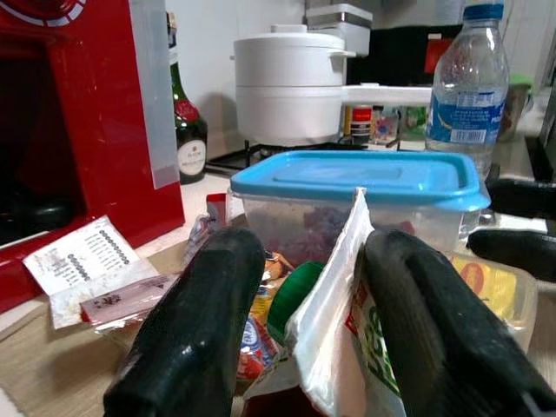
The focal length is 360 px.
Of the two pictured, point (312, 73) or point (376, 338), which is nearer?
point (376, 338)

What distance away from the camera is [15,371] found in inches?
7.73

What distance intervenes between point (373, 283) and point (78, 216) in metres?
0.271

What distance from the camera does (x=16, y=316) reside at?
9.30 inches

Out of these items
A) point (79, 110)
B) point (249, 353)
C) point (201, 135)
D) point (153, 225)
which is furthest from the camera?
point (201, 135)

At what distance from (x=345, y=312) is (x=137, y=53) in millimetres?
295

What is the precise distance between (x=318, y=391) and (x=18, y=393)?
0.616ft

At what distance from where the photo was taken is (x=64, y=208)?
28.1cm

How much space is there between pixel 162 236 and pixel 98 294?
0.128m

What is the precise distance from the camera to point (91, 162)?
11.14 inches

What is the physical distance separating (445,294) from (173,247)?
1.003ft

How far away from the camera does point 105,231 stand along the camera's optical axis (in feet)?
0.947

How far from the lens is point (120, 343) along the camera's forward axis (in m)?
0.198

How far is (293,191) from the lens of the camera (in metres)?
0.247

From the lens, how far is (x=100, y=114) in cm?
28.2

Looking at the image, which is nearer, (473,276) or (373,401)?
(373,401)

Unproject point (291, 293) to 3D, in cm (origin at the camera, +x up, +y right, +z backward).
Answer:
(-2.5, 0.3, -10.6)

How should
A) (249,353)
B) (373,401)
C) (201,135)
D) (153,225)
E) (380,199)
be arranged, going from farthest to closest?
(201,135) > (153,225) > (380,199) > (249,353) > (373,401)

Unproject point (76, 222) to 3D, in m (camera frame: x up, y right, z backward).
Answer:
(-0.012, -0.164, -0.283)

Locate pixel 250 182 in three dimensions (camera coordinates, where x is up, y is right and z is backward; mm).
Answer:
(20, -23, -269)

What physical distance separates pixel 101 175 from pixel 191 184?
9.78 inches

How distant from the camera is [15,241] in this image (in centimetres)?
25.9

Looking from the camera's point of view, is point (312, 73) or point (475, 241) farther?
point (312, 73)
